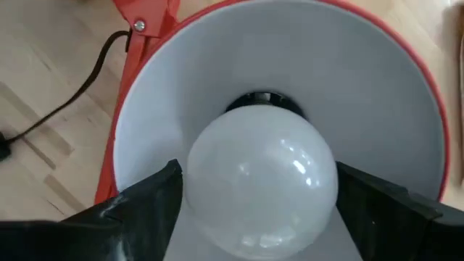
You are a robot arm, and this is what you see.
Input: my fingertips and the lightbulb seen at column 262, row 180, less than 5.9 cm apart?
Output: Yes.
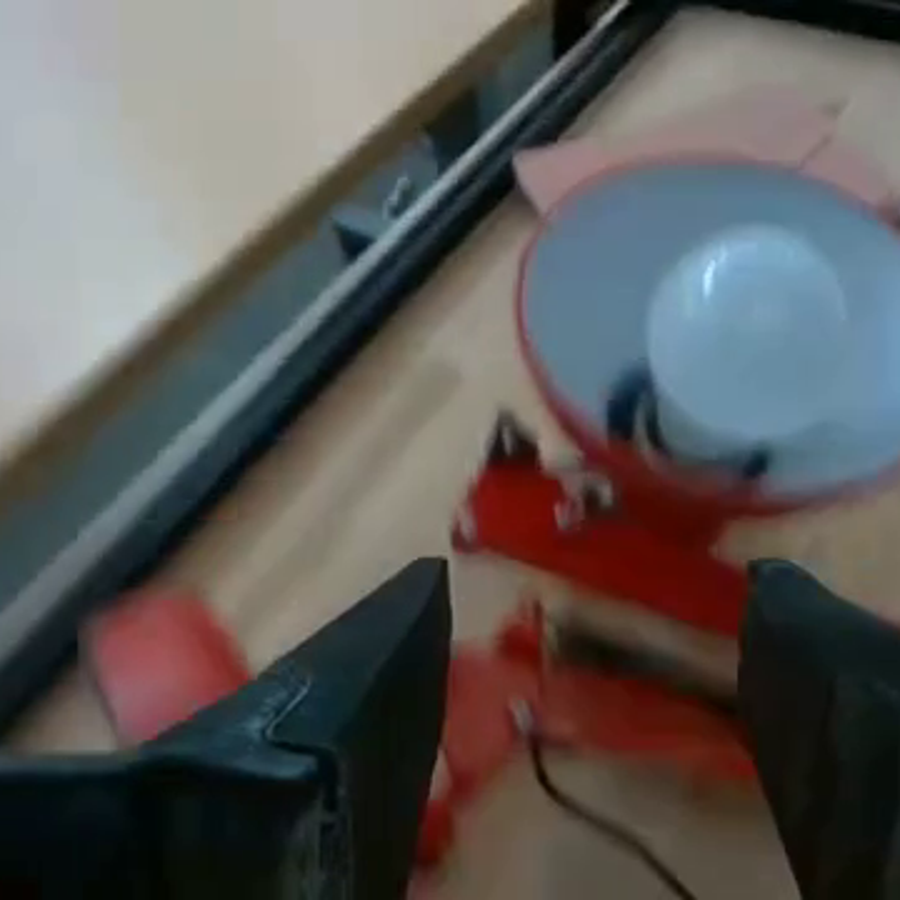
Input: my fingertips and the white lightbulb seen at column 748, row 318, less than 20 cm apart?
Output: Yes.
